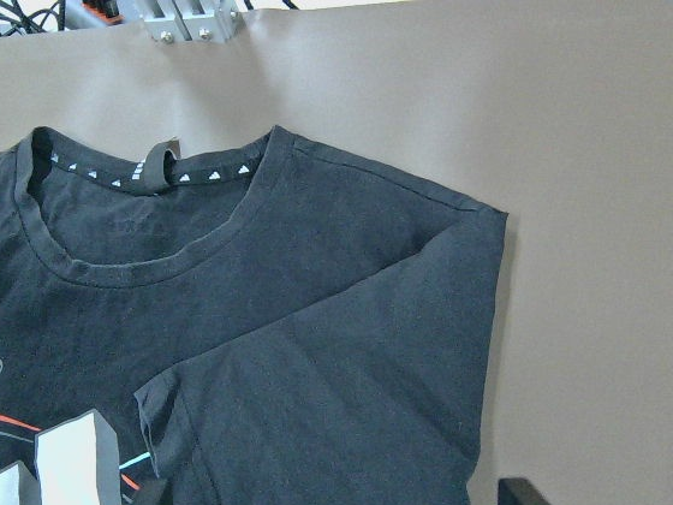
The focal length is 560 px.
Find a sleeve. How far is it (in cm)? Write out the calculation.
Position in the image: (316, 441)
Edges: (137, 393), (482, 393)
Apparent span = 482 - 137 = 345 px
Actual span ≈ 18.4 cm
Distance from the camera = focal length · actual span / apparent span = 560 · 18.4 / 345 = 29.9 cm
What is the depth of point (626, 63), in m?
0.332
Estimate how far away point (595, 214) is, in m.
0.295
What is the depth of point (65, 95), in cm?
46.4
